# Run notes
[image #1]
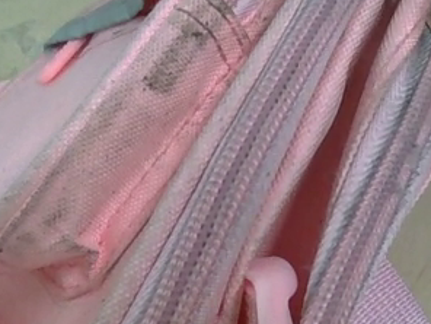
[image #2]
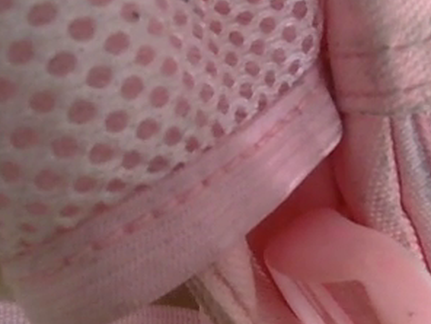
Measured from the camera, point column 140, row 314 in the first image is 3.4 inches away.
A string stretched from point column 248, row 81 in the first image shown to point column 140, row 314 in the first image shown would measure 1.8 inches.
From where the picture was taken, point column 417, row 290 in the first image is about 10.5 inches away.
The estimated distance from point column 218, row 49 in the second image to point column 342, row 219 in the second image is 1.4 inches.
